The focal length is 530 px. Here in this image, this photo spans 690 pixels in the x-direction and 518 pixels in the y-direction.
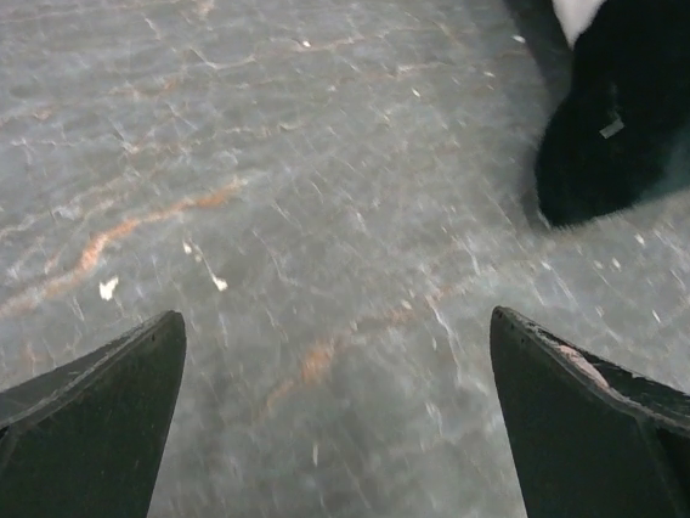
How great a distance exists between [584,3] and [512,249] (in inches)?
5.94

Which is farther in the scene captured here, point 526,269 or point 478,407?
point 526,269

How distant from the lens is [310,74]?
323 millimetres

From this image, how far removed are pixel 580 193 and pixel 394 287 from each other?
0.333 feet

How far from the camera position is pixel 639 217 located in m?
0.295

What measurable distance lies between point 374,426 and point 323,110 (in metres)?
0.184

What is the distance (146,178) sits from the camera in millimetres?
262

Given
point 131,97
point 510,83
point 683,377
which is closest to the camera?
point 683,377

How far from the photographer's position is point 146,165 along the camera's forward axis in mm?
266

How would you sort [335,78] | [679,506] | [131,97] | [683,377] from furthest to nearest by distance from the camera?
[335,78]
[131,97]
[683,377]
[679,506]

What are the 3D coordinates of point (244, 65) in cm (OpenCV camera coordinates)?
(-6.2, -11.9, 32.0)

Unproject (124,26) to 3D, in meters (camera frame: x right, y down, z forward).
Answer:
(-0.138, -0.145, 0.325)

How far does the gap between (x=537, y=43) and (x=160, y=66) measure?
0.858 ft

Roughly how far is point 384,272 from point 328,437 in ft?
0.267

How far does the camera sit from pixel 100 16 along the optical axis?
1.073 ft

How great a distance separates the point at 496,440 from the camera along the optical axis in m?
0.213

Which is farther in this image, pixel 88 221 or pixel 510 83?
pixel 510 83

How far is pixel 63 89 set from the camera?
0.944ft

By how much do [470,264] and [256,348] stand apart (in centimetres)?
11.2

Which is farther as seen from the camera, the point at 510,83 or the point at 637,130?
the point at 510,83

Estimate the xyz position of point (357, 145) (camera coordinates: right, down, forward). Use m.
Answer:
(0.007, -0.064, 0.295)

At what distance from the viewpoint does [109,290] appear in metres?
0.226

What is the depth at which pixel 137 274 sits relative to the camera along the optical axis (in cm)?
23.2
